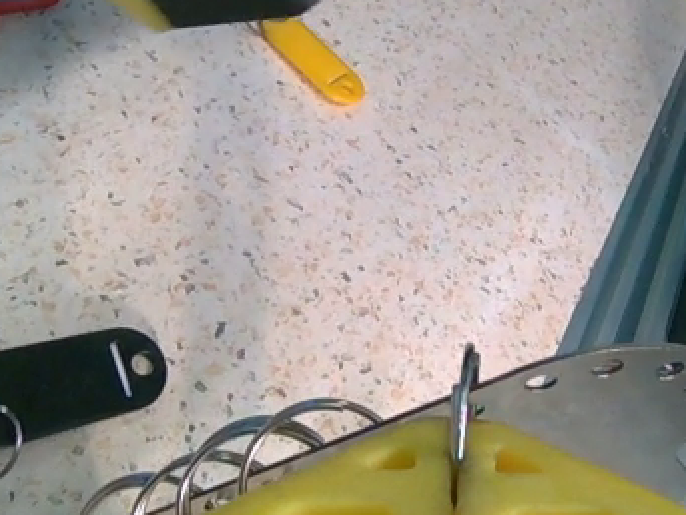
Check which of pixel <180, 88> and pixel <152, 286> is farther from the camera.
Answer:
As for pixel <180, 88> and pixel <152, 286>, the farther away is pixel <180, 88>.
What's the distance from my viewpoint to pixel <609, 314>?
Answer:
Pixel <609, 314> has a depth from the camera of 0.316 m.
Distance of pixel <152, 238> from the lens?
Answer:
The estimated depth of pixel <152, 238> from the camera is 0.232 m.
Please determine how far apart pixel <152, 286> and pixel <284, 370> are.
Answer:
As the crow flies, pixel <152, 286> to pixel <284, 370> is 0.044 m.
Which one is closer up, pixel <284, 370> or pixel <36, 406>?
Answer:
Looking at pixel <284, 370> and pixel <36, 406>, what sits nearer the lens is pixel <36, 406>.
Determine the distance from pixel <609, 314> to pixel <36, 406>.
Answer:
The 3D distance between pixel <609, 314> and pixel <36, 406> comes to 0.219 m.
Distance between pixel <523, 262> and pixel <152, 238> please
Answer:
As the crow flies, pixel <523, 262> to pixel <152, 238> is 0.145 m.
